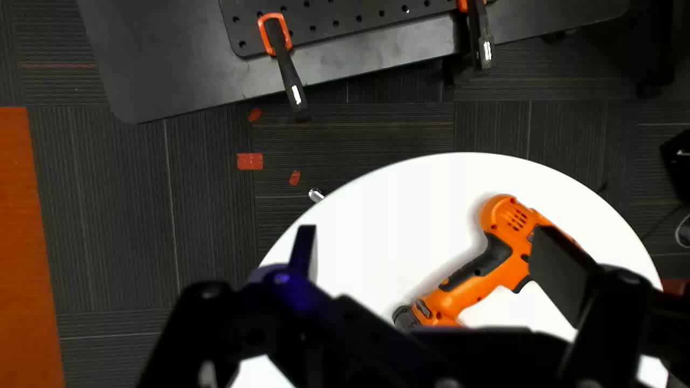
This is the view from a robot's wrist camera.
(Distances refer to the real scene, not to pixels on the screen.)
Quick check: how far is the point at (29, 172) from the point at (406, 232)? approximately 115.8 centimetres
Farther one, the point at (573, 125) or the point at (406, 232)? the point at (573, 125)
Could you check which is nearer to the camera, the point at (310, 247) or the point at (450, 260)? the point at (310, 247)
